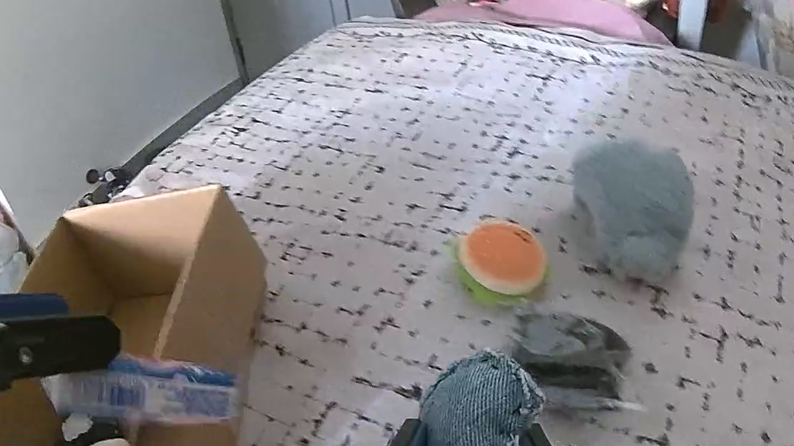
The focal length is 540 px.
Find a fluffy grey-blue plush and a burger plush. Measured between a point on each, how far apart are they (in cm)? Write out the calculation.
Fluffy grey-blue plush: at (637, 206), depth ≈ 30.2 cm
Burger plush: at (503, 263), depth ≈ 32.2 cm
Offset in the image plane ≈ 8.6 cm
Depth offset = 32.2 − 30.2 = 2.0 cm
Distance = √(offset in the image plane² + depth offset²) = √(8.6² + 2.0²) = 8.8 cm
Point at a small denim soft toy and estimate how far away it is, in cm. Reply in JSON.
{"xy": [476, 442], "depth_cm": 12.7}
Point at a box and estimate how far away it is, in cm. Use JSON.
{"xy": [201, 263], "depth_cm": 27.0}
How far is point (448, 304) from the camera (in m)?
0.339
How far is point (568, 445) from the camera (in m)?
0.268
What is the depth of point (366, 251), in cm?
38.4
